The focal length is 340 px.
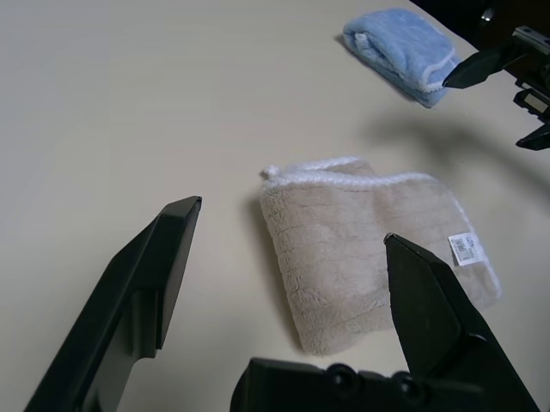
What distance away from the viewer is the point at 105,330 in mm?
67

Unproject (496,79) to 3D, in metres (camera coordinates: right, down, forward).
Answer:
(0.358, -0.209, 0.544)

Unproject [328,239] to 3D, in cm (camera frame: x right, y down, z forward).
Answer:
(3.7, 2.2, 23.2)

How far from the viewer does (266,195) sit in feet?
0.80

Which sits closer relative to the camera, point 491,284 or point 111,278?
point 111,278

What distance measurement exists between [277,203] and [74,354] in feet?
0.60

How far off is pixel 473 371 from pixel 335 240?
0.513ft

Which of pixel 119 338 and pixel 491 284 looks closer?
pixel 119 338

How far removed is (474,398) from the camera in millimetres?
60

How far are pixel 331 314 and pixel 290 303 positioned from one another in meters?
0.03

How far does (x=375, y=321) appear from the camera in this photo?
0.22 meters

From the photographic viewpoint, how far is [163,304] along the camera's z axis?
8.2cm

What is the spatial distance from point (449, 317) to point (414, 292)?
0.73 inches

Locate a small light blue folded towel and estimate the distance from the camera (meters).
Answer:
[400,52], 0.419 meters

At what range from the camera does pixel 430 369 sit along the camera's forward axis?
87 millimetres

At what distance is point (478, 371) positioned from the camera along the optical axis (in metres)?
0.08

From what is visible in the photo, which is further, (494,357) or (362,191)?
(362,191)

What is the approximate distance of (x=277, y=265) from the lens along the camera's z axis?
0.25 m
